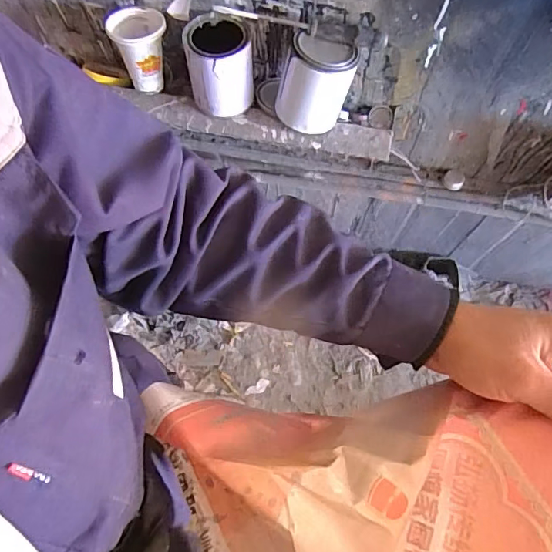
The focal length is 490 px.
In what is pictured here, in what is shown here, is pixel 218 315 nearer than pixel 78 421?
No

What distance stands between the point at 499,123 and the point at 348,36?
0.344 metres

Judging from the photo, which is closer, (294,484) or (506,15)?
(294,484)

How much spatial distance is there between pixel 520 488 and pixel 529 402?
0.060 metres

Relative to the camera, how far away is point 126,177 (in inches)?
12.36

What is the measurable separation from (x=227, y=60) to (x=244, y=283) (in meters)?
0.464

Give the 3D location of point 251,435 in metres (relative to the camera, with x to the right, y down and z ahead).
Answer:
(-0.020, 0.124, 0.391)

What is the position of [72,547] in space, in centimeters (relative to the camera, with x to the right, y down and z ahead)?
(-10.3, 13.7, 25.5)

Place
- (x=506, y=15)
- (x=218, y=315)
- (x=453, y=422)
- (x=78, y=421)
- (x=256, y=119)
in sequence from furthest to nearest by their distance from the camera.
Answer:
(x=256, y=119)
(x=506, y=15)
(x=218, y=315)
(x=453, y=422)
(x=78, y=421)

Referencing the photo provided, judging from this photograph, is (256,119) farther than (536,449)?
Yes

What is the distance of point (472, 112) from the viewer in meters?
0.855

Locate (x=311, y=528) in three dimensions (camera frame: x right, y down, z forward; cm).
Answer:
(2.4, 17.2, 34.9)

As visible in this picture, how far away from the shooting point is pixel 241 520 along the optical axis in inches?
15.76

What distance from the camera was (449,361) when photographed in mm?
367

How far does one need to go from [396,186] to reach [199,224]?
0.784m

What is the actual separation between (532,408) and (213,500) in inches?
10.17

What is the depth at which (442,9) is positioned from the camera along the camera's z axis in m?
0.672

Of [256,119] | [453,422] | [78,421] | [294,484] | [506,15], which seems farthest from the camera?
[256,119]

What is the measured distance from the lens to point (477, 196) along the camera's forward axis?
103.3cm

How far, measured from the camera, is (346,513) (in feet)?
1.168

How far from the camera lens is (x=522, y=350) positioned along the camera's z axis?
1.134ft

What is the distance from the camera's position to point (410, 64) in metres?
0.780

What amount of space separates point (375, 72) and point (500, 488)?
0.678 metres
